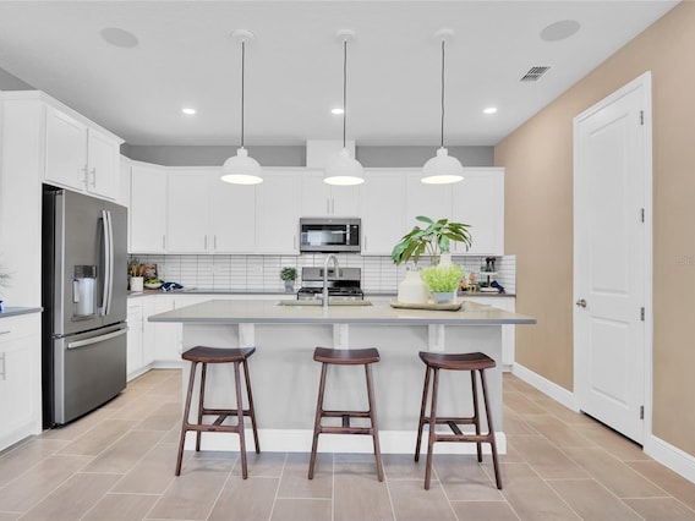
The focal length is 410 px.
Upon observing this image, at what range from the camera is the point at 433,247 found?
3.05 m

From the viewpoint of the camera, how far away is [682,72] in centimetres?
246

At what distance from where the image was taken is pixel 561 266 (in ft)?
12.4

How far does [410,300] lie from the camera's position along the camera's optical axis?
9.08 feet

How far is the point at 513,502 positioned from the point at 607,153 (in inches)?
98.0

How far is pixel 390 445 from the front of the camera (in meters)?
2.62

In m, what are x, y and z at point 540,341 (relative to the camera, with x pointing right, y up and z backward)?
(1.88, -0.80, -4.11)

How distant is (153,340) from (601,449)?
14.0 feet

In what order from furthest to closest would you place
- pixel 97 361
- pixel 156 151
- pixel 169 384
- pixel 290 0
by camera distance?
pixel 156 151 → pixel 169 384 → pixel 97 361 → pixel 290 0

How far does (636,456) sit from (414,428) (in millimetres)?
1400

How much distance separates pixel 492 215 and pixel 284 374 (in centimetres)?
346

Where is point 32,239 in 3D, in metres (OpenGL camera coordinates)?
(-2.20, 0.15, -2.79)

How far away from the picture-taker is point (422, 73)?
10.9ft

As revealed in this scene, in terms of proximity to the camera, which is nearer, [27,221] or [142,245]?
[27,221]

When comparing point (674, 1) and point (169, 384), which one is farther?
point (169, 384)

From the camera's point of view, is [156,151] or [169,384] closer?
[169,384]

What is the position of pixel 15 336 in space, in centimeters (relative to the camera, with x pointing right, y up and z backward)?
(-215, -50, -258)

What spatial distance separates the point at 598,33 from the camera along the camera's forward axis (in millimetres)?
2801

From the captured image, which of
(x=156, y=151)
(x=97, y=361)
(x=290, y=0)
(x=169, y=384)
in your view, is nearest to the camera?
(x=290, y=0)

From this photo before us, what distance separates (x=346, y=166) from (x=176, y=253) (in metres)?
3.13

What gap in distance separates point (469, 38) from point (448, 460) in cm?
277

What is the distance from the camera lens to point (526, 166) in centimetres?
446

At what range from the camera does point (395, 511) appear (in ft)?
6.59
